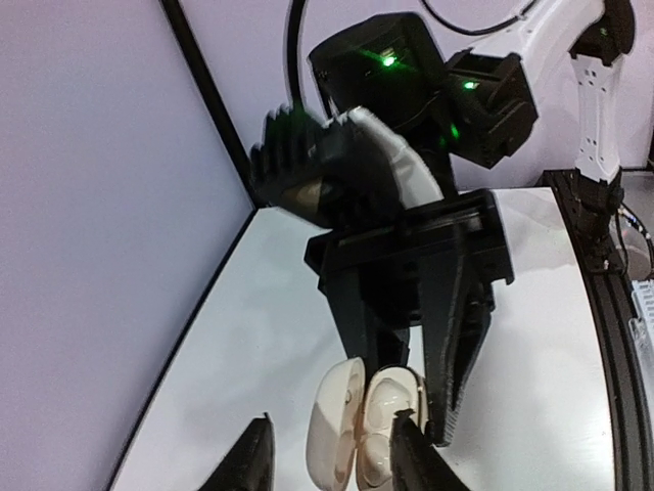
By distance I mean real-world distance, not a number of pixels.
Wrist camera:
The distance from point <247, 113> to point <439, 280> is 74.8 centimetres.
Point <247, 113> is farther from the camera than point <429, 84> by 58.4 centimetres.
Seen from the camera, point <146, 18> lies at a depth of 55.7 centimetres.
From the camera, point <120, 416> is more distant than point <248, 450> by 42.9 centimetres.
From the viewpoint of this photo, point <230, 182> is 84.3 centimetres away.
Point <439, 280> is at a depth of 13.7 centimetres.
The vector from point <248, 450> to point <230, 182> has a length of 82.4 centimetres.
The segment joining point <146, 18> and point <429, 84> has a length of 67.3 centimetres.
